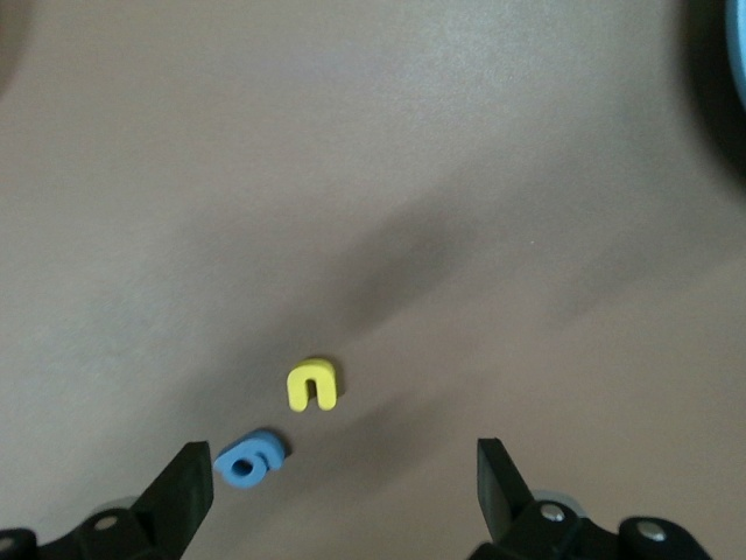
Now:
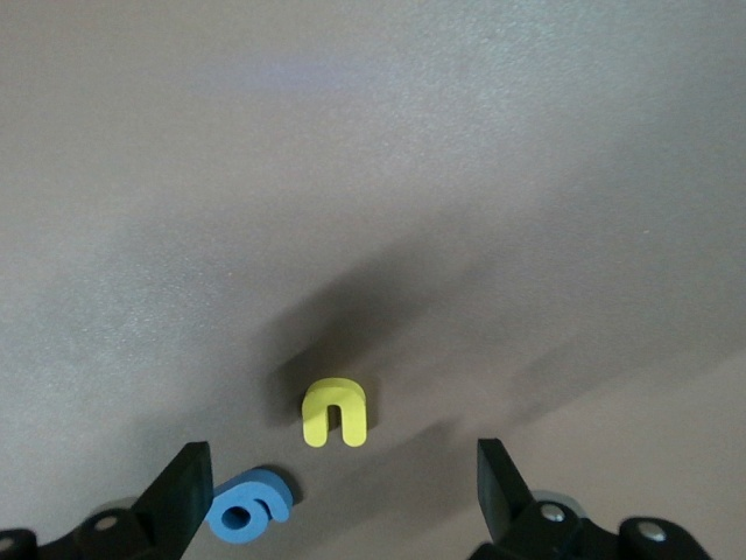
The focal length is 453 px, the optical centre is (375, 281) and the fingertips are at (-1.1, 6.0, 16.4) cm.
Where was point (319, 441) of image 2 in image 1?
[301, 407]
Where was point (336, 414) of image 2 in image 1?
[313, 386]
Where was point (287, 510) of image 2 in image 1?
[280, 461]
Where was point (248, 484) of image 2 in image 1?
[250, 442]
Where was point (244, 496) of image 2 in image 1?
[247, 451]
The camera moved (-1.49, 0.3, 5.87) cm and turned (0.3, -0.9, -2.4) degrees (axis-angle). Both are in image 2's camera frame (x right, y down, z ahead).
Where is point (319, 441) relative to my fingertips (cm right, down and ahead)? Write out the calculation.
Same point in image 1: (301, 407)
Lens distortion: small
Without the rotation = (301, 407) rotated by (-0.3, 0.9, 2.4) degrees = (303, 406)
Shift in y = 406 - 441 = -35 px
Pixels from centre = 406 - 281 = 125 px
Depth = (focal length · move down - pixels from centre · move ahead) / shift = (453 · 0.3 - 125 · 5.87) / (-35) = (135.9 - 733.75) / (-35) = -597.85 / (-35) = 17.1 cm
Right of the camera = (x - centre x) · depth / focal length = (319 - 375) · 17.1 / 453 = -2.1 cm
Down from the camera = (y - centre y) · depth / focal length = (441 - 281) · 17.1 / 453 = 6.0 cm
Offset = (right, down, depth) - fingertips = (-2.1, 6.0, 17.1) - (-1.1, 6.0, 16.4) = (-1.0, 0.0, 0.7) cm
If I closed now, would that point be between the fingertips? maybe
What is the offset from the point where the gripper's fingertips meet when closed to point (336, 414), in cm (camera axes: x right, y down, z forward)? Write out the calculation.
Same point in image 1: (313, 386)
Lens distortion: small
Without the rotation = (313, 386) rotated by (-0.3, 0.9, 2.4) degrees = (316, 386)
Shift in y = 386 - 414 = -28 px
Pixels from centre = 386 - 281 = 105 px
Depth = (focal length · move down - pixels from centre · move ahead) / shift = (453 · 0.3 - 105 · 5.87) / (-28) = (135.9 - 616.35) / (-28) = -480.45 / (-28) = 17.2 cm
Right of the camera = (x - centre x) · depth / focal length = (336 - 375) · 17.2 / 453 = -1.5 cm
Down from the camera = (y - centre y) · depth / focal length = (414 - 281) · 17.2 / 453 = 5.0 cm
Offset = (right, down, depth) - fingertips = (-1.5, 5.0, 17.2) - (-1.1, 6.0, 16.4) = (-0.4, -1.0, 0.8) cm
If I closed now, would that point be between the fingertips? maybe
